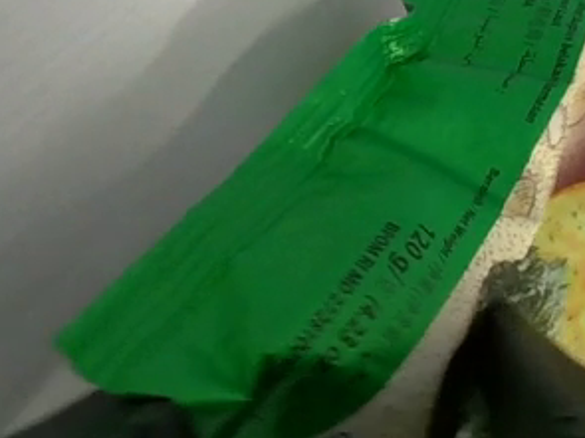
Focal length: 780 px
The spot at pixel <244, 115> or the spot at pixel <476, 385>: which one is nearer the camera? The spot at pixel <476, 385>.
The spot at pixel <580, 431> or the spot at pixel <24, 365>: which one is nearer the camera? The spot at pixel <580, 431>.
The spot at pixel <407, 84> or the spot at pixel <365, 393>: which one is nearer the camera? The spot at pixel <365, 393>.
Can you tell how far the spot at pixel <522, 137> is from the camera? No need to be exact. 0.13 m.
